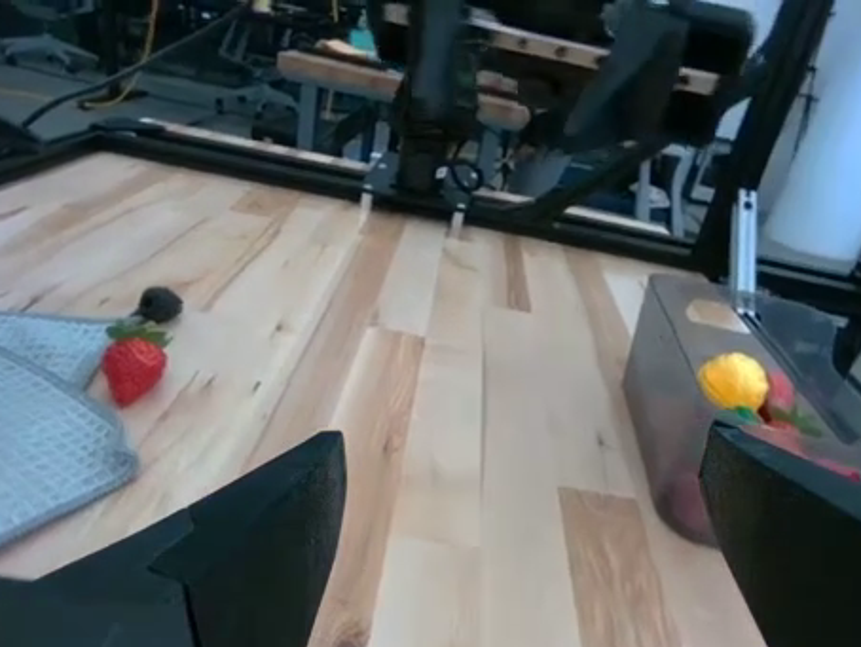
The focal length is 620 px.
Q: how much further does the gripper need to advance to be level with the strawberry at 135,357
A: 0.221m
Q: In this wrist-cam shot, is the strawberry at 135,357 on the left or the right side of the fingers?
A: Left
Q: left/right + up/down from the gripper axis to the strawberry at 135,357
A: Left 0.194m, down 0.066m
